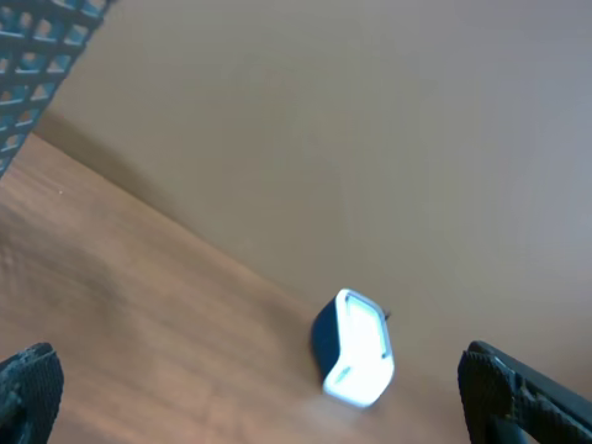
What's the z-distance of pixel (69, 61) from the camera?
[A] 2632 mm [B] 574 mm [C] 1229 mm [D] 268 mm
D
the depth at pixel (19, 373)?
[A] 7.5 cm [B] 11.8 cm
A
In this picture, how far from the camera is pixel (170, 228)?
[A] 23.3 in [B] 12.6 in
A
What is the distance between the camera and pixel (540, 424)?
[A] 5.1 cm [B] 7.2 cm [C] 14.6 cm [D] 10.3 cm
B
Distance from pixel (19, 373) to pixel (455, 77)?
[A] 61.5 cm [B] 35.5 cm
A
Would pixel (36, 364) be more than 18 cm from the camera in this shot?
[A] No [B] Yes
A
